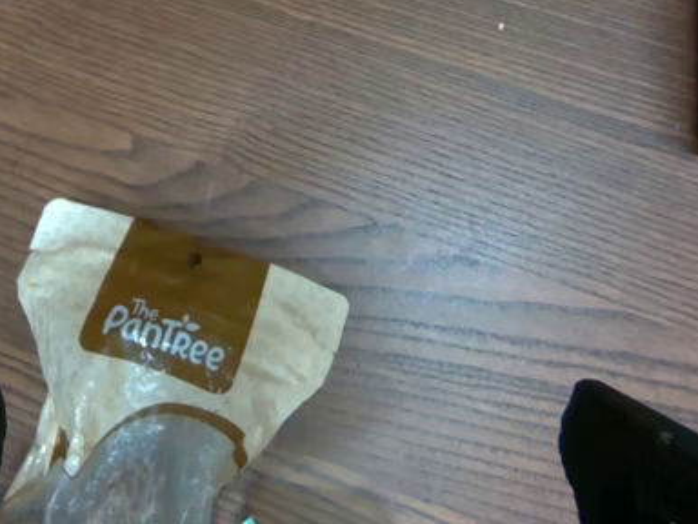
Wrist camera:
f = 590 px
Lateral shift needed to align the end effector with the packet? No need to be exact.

0.04 m to the left

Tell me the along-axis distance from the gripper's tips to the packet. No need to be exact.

about 0.13 m

